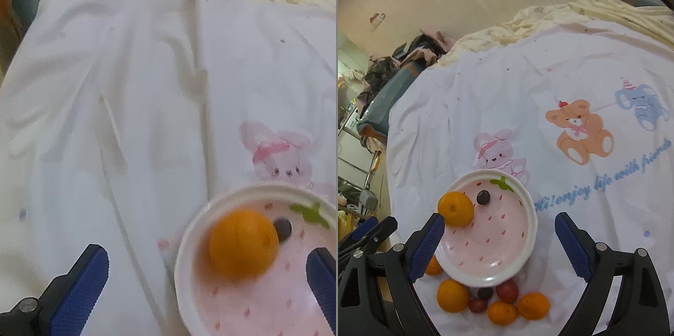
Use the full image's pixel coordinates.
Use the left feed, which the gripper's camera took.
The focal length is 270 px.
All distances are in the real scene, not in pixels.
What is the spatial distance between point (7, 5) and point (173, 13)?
30.9cm

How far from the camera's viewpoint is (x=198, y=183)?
0.274 meters

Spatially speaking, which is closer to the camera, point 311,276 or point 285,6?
point 311,276

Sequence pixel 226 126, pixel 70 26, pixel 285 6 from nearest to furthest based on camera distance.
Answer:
pixel 226 126, pixel 70 26, pixel 285 6

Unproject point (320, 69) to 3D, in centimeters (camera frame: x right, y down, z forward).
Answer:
(26.2, -17.8, 40.0)

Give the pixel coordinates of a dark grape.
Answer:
(283,228)

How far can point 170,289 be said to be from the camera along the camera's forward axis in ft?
0.699

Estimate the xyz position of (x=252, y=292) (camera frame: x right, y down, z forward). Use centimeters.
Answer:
(7.6, 11.5, 22.3)

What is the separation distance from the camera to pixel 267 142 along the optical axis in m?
0.314

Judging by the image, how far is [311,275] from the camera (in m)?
0.094

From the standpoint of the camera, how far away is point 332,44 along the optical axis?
462mm

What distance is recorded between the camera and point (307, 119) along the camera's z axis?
33.6 cm

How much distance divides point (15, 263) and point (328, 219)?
30.8 cm

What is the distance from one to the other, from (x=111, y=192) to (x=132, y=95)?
0.446 ft

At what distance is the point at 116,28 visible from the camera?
41.8 centimetres

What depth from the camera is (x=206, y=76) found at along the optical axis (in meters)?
0.323

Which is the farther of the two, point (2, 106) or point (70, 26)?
point (70, 26)

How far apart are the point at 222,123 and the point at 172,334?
235 mm
